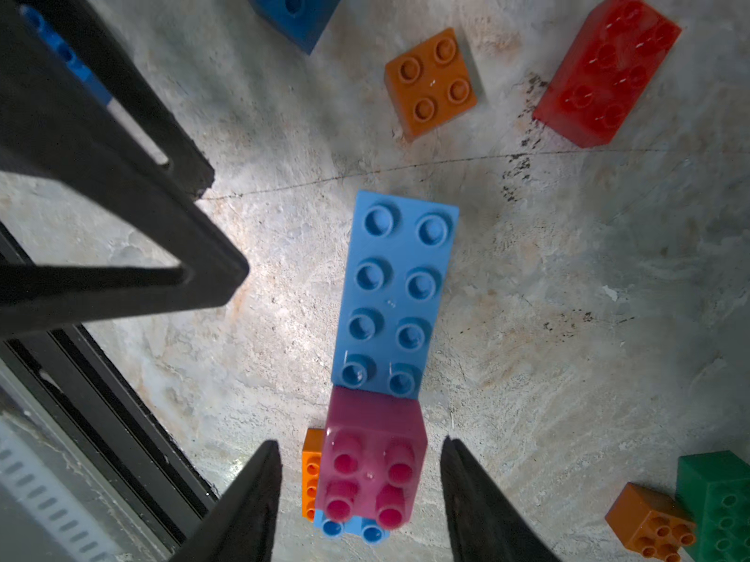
Suppose you trimmed away the right half of the picture. Would most of the green brick near x=718, y=500 remain?
Answer:
No.
If a fog effect that thickens with distance were added to this image, which of the green brick near x=718, y=500 or the pink brick near x=372, y=462 would look more washed out?
Answer:
The green brick.
Under the convention that brightness falls off with distance from the lens in a depth image, which object shows up more dimly, the green brick near x=718, y=500 or the pink brick near x=372, y=462?
Answer:
The green brick.
Cropping steadily from the left border, which object starts losing pixels first: the green brick near x=718, y=500 or the pink brick near x=372, y=462?
Answer:
The pink brick.
